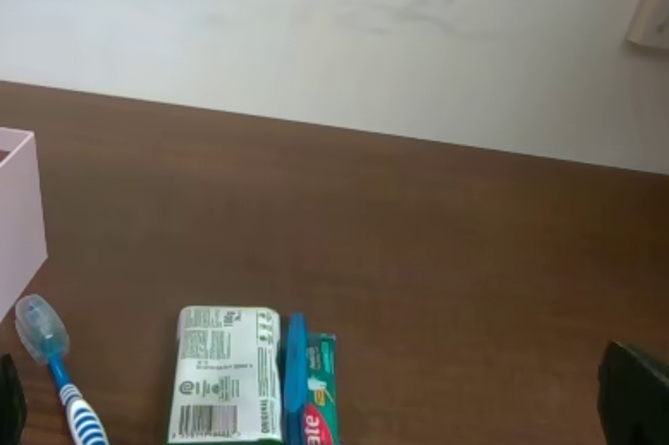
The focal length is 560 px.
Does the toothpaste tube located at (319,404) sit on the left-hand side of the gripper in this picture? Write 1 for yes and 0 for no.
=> 0
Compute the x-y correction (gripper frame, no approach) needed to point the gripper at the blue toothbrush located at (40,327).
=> 131 mm left, 120 mm down
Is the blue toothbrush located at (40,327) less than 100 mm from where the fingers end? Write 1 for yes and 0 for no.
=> 0
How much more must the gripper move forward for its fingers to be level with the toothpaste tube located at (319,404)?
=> 129 mm
